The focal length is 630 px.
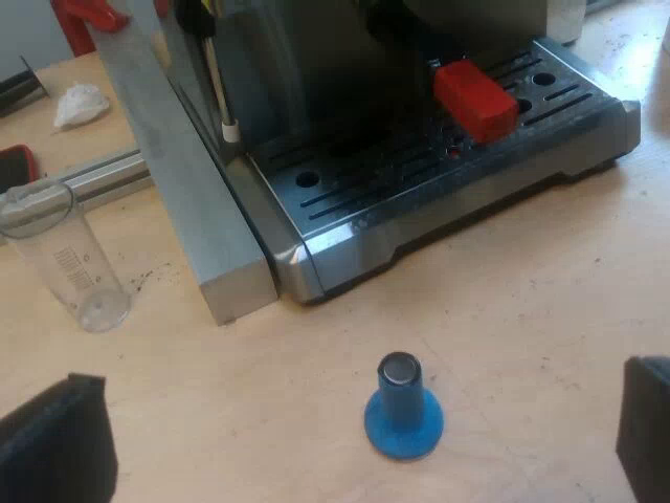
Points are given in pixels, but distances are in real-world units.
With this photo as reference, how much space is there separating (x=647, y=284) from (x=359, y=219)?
0.697ft

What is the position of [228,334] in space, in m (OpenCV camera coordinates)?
(-0.086, 0.050, 0.474)

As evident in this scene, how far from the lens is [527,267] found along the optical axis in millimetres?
483

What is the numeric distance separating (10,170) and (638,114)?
554 millimetres

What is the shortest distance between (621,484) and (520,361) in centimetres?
9.6

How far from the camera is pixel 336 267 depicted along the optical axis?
1.509 feet

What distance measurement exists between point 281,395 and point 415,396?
110 millimetres

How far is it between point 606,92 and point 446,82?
0.253 metres

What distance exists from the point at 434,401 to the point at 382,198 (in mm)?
153

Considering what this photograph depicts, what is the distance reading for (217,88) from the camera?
463mm

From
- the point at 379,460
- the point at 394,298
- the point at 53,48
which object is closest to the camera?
the point at 379,460

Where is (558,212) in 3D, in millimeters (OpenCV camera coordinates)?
(173, -45, 514)

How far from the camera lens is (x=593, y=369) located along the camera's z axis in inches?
16.65

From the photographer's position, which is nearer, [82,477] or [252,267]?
[82,477]

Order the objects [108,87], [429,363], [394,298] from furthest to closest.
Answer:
1. [108,87]
2. [394,298]
3. [429,363]

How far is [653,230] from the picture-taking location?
1.613 ft

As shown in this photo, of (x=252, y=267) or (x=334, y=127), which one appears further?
(x=334, y=127)

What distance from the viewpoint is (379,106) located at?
21.17 inches

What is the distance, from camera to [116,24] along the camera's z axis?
680 millimetres

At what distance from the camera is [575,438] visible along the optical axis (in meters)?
0.395

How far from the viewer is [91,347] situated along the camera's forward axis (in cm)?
48.1

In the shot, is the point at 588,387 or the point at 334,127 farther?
the point at 334,127

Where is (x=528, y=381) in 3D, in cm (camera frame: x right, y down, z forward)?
(12.2, 7.6, 42.3)
